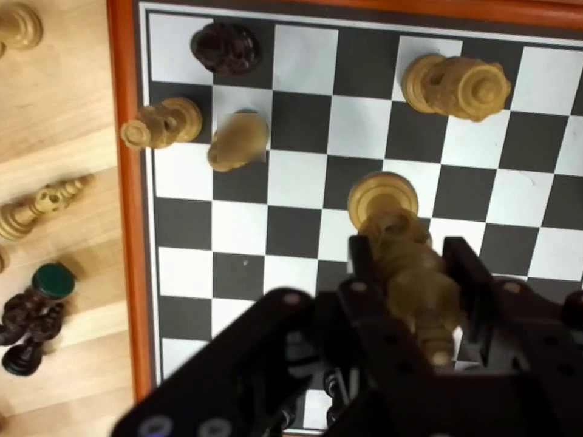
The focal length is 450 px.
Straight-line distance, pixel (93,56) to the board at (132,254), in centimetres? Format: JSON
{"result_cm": 14.4}
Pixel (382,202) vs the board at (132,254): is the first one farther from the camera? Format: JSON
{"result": false}
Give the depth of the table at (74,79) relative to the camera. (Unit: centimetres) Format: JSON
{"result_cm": 32.7}
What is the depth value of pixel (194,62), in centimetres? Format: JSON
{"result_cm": 29.7}
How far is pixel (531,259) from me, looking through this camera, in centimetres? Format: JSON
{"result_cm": 31.6}
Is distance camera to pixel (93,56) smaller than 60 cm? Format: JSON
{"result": true}
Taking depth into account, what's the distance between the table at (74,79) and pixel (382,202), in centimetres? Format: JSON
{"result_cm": 24.5}
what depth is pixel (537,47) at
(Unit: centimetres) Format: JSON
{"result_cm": 27.0}
